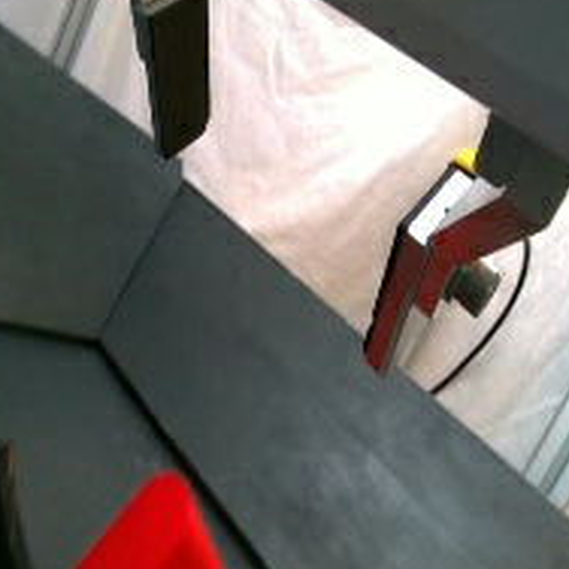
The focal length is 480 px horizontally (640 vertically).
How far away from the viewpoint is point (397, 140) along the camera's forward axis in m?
0.607

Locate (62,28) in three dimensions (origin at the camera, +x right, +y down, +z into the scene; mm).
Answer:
(-428, -370, 893)

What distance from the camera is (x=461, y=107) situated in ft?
1.892

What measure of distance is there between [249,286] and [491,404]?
0.894 ft

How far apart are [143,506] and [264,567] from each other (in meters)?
0.230

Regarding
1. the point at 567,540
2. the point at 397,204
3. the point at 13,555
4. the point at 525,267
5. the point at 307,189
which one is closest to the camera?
the point at 13,555

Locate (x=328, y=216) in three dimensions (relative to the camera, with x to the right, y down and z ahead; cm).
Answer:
(5.5, -6.5, 62.5)

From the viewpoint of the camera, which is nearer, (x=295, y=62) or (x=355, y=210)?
(x=355, y=210)

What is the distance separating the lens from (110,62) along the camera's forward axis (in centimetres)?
86.0

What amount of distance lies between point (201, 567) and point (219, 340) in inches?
11.98

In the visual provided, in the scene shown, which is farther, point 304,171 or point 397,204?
point 304,171

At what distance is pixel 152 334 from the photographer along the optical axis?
47.0 cm

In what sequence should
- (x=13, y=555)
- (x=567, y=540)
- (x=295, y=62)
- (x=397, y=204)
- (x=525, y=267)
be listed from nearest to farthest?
(x=13, y=555)
(x=567, y=540)
(x=525, y=267)
(x=397, y=204)
(x=295, y=62)

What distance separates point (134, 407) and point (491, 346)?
37.5 cm

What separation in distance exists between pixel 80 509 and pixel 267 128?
50.6cm

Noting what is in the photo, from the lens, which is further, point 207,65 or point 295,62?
point 295,62

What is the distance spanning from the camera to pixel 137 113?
80.7cm

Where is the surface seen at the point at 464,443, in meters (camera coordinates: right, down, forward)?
(0.157, 0.105, 0.422)

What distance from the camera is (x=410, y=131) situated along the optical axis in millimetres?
601

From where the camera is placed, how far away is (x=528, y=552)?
37.0 centimetres

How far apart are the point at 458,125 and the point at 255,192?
0.871 feet

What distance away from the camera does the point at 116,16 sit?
86.8 cm

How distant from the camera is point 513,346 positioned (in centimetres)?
51.6
